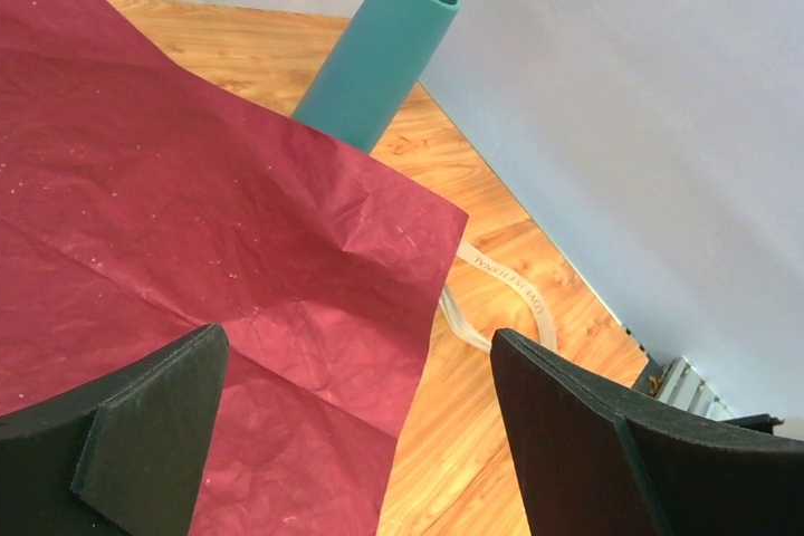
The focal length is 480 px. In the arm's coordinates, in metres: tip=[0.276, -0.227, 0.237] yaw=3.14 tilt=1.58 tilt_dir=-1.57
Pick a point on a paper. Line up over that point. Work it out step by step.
Paper: pixel (114, 209)
Going straight down, the gripper lands at: (198, 507)
Error right in the image ≈ -0.118 m
Error up in the image ≈ 0.207 m
Image right, in the arm's axes = (cos(yaw), sin(yaw)) = (cos(3.14), sin(3.14)) = (-1.000, 0.002)
Image up, in the arm's axes = (-sin(yaw), cos(yaw)) = (-0.002, -1.000)
Move = error right × image right + error up × image up = -0.118 × (-1.000, 0.002) + 0.207 × (-0.002, -1.000) = (0.118, -0.207) m
Target = tip + move = (0.276, -0.227) + (0.118, -0.207) = (0.394, -0.434) m
Distance to move = √(0.118² + (-0.207)²) = 0.238 m
Lined up before the move (within 0.02 m)? 0.238 ≥ 0.02, so no
